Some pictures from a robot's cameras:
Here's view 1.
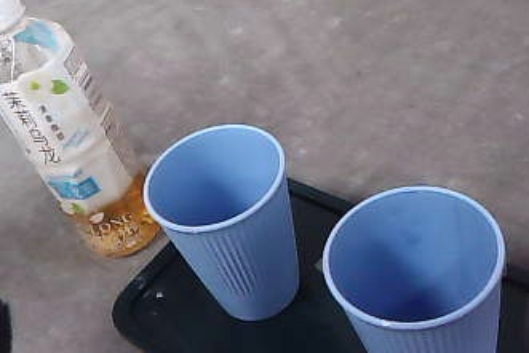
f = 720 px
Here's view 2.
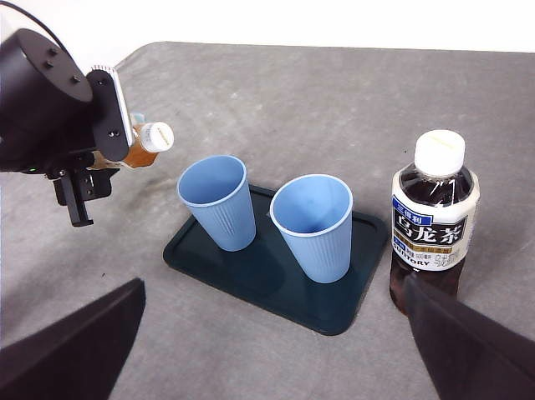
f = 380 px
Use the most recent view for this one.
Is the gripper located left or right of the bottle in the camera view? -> left
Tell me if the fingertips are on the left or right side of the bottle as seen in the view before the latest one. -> right
